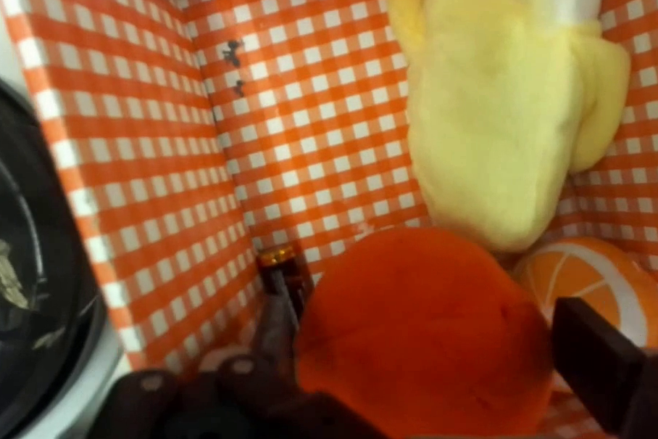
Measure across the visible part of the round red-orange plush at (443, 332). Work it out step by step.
Actual size ≈ 7.6 cm
Opposite edges: (298, 338), (548, 329)
Size in pixels = √((548 − 298)² + (338 − 329)²) = 250 px
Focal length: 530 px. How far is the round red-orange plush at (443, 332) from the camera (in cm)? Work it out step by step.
Distance = focal length × actual size / size in pixels = 530 × 7.6 / 250 = 16.1 cm
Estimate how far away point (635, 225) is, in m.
0.193
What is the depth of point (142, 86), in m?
0.139
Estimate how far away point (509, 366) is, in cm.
15.3
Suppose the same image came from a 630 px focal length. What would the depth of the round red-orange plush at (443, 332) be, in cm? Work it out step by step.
Distance = focal length × actual size / size in pixels = 630 × 7.6 / 250 = 19.2 cm
